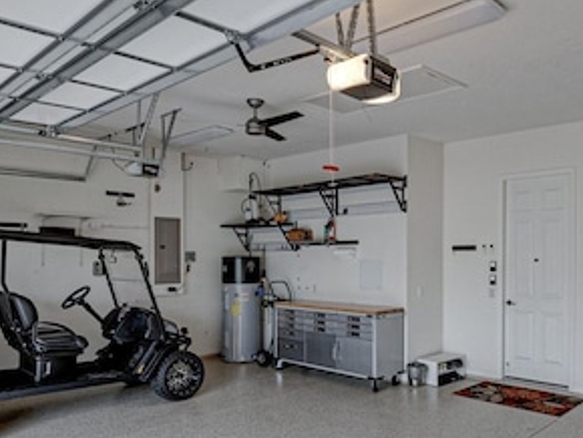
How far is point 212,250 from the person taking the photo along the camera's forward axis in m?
8.01

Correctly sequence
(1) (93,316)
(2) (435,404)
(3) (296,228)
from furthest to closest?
(3) (296,228) > (1) (93,316) > (2) (435,404)

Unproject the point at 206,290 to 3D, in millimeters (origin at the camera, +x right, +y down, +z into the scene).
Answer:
(-1151, 1049, 7878)

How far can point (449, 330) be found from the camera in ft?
21.5

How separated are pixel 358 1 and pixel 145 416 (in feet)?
13.6

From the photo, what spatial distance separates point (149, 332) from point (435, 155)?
3869 millimetres

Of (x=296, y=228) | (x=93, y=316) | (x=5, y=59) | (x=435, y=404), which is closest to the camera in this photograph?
(x=5, y=59)

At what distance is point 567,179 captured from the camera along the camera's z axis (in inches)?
220

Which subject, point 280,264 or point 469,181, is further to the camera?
point 280,264

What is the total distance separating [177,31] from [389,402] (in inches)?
156

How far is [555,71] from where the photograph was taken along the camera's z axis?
13.4 feet

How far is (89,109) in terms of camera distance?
15.4ft

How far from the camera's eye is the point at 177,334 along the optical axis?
5.86 m

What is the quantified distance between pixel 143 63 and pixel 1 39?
28.3 inches

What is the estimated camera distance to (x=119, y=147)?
18.8 feet

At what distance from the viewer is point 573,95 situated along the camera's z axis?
15.3 feet

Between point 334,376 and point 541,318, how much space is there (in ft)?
8.40

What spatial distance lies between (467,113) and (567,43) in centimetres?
182

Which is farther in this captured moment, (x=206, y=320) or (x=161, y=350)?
(x=206, y=320)

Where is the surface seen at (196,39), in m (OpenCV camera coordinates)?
(-0.48, -0.94, 3.11)

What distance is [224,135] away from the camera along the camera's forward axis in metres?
6.69

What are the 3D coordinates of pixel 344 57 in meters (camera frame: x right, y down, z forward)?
(0.31, -0.85, 3.01)
